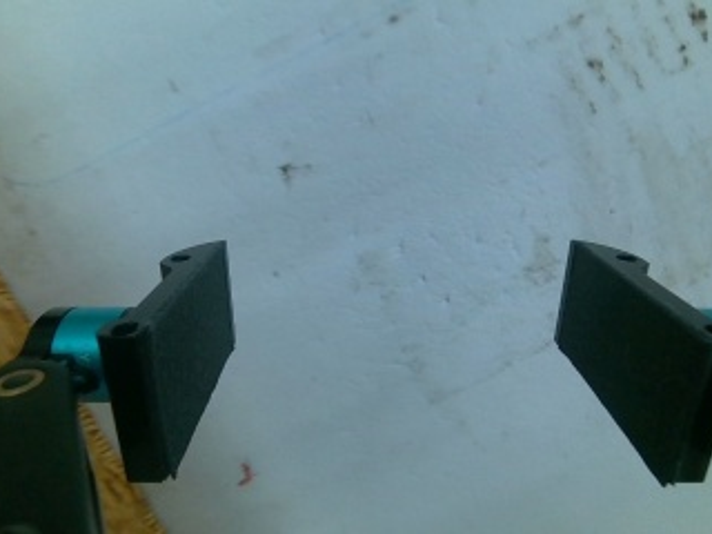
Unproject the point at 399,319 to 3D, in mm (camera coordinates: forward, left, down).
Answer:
(210, -19, 23)

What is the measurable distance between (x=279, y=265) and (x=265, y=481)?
0.099m

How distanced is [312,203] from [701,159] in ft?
0.549

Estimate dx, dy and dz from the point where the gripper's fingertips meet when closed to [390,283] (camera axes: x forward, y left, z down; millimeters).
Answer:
(95, -5, 1)

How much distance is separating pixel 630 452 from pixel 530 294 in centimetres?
8.9

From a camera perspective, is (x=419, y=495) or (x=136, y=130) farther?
(x=419, y=495)

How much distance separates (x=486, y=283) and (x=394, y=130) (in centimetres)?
7.6

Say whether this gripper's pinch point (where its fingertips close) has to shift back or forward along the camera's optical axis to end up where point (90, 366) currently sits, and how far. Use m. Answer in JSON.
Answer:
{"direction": "back", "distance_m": 0.037}

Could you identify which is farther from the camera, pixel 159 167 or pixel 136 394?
pixel 159 167

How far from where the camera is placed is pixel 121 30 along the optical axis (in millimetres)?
193

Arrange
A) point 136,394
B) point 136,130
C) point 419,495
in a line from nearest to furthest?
point 136,394 < point 136,130 < point 419,495

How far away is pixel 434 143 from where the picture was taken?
20.1 centimetres

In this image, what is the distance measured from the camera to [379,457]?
0.714ft

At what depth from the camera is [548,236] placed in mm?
208

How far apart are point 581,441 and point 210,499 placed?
0.562ft

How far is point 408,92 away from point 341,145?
0.035 metres

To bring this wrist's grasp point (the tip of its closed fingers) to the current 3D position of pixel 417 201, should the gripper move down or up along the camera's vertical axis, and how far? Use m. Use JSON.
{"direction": "up", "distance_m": 0.034}

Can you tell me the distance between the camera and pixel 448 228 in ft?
0.675

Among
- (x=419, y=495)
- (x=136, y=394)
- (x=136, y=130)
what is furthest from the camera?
(x=419, y=495)

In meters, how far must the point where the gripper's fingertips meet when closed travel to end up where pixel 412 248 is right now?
0.096

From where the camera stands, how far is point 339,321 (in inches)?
8.25

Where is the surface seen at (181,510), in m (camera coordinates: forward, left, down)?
(0.218, 0.080, 0.111)

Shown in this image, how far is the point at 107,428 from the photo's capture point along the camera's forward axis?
8.33 inches

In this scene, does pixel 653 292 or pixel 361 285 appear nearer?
pixel 653 292

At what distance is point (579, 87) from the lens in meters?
0.200

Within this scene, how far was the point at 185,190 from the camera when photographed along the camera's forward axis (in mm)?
201

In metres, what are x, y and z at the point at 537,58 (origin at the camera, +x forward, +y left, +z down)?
(0.198, -0.075, -0.086)
